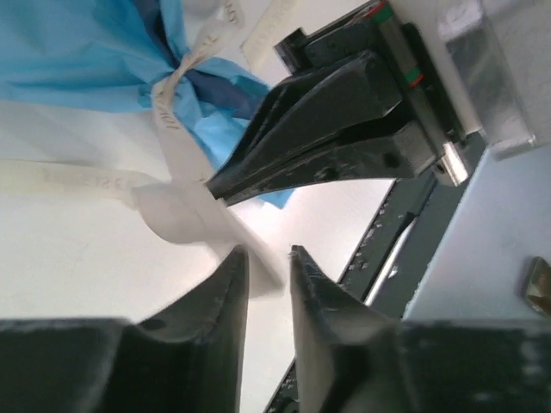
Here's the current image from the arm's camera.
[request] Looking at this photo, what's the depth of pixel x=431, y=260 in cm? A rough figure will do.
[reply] about 52 centimetres
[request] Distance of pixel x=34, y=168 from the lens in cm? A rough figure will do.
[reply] about 29 centimetres
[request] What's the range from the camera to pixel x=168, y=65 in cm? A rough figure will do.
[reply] about 28 centimetres
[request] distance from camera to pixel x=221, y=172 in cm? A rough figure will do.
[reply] about 20 centimetres
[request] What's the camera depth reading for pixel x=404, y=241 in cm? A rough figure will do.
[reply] about 49 centimetres
